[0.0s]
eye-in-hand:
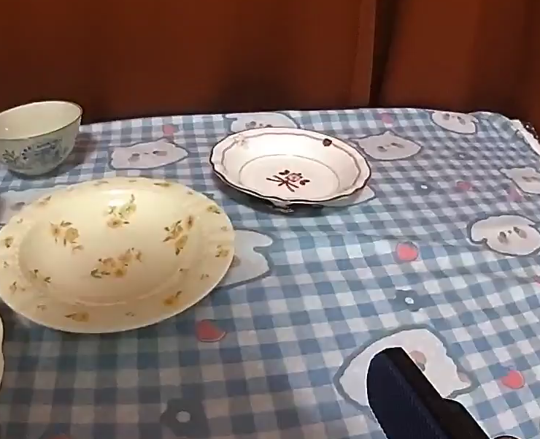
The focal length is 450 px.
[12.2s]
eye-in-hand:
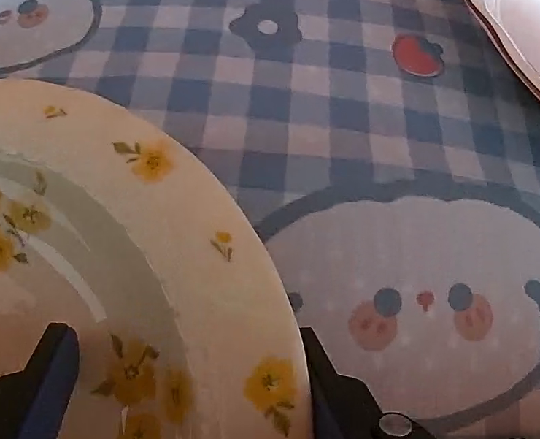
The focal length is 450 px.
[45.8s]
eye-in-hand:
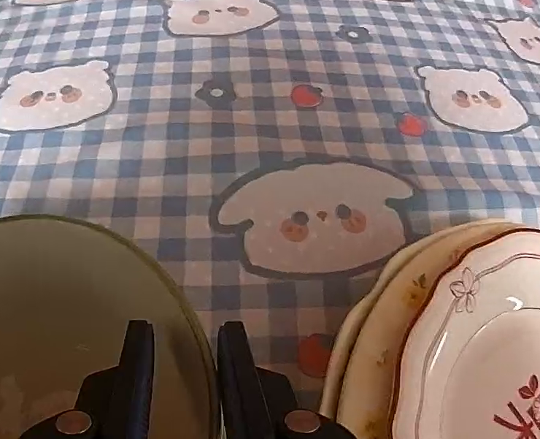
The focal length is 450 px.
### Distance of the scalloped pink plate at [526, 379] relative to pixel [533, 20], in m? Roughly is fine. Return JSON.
{"result_m": 0.43}

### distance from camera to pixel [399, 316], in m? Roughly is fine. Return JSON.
{"result_m": 0.19}

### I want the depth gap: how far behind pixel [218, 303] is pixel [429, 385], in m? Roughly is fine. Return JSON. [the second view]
{"result_m": 0.03}

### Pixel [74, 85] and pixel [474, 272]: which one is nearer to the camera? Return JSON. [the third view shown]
{"result": "pixel [474, 272]"}

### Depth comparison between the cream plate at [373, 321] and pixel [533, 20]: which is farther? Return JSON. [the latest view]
{"result": "pixel [533, 20]"}

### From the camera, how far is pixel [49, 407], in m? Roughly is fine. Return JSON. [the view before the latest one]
{"result_m": 0.08}

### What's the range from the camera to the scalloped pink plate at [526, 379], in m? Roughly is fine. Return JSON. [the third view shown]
{"result_m": 0.19}

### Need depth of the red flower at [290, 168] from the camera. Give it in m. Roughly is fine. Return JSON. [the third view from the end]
{"result_m": 0.54}

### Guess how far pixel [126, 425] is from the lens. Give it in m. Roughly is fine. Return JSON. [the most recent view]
{"result_m": 0.07}

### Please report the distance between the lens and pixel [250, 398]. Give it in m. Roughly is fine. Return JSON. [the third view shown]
{"result_m": 0.08}

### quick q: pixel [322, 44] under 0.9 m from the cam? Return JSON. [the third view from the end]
{"result": true}

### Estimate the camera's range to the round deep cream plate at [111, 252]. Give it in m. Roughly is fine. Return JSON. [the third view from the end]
{"result_m": 0.39}

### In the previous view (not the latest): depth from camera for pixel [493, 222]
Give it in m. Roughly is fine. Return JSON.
{"result_m": 0.15}

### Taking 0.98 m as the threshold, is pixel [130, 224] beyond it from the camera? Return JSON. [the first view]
{"result": false}

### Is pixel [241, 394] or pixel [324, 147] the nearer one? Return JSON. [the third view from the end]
{"result": "pixel [241, 394]"}

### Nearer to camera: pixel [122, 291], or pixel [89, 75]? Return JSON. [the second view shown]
{"result": "pixel [122, 291]"}

